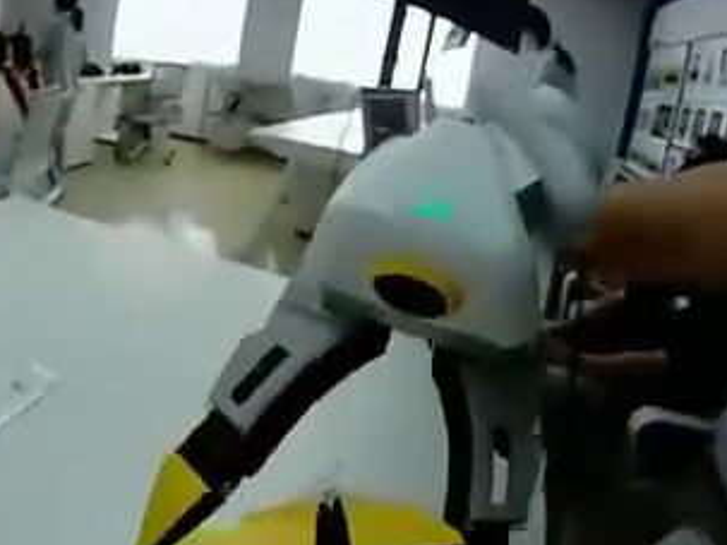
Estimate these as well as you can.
Operator: How far does point (x=224, y=330) lie from the point of view of this shot?
Robot: Roughly 71 cm from the viewpoint.
Operator: From where the camera stands, is point (x=493, y=243) or point (x=140, y=42) closer?
Robot: Point (x=493, y=243).
Operator: distance camera point (x=529, y=418)
Robot: Roughly 17 cm from the viewpoint.
Operator: Tell me how far into the scene point (x=159, y=488) sits, measured from the camera.
Robot: About 16 cm.
